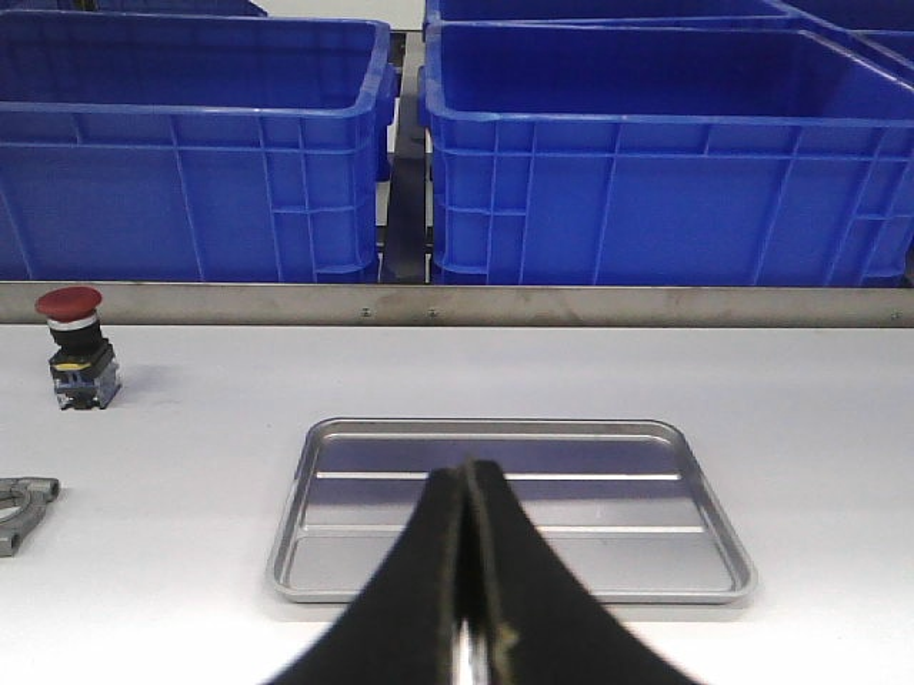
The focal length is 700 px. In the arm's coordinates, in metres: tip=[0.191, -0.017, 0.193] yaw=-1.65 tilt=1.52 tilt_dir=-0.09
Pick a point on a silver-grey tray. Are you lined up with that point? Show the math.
Silver-grey tray: pixel (617, 493)
Where the gripper would land, going straight down: below the image
Gap right in the image: about 0.095 m
Gap up in the image: about 0.241 m
Image right, in the arm's axes = (cos(yaw), sin(yaw)) = (cos(-1.65), sin(-1.65)) = (-0.079, -0.997)
Image up, in the arm's axes = (-sin(yaw), cos(yaw)) = (0.997, -0.079)
Move = gap right * image right + gap up * image up = 0.095 * (-0.079, -0.997) + 0.241 * (0.997, -0.079) = (0.233, -0.114) m
Goal = tip + move = (0.191, -0.017) + (0.233, -0.114) = (0.424, -0.131) m
Distance to move = sqrt(0.233^2 + (-0.114)^2) = 0.259 m
Lined up (within 0.02 m)? 0.259 >= 0.02, so no
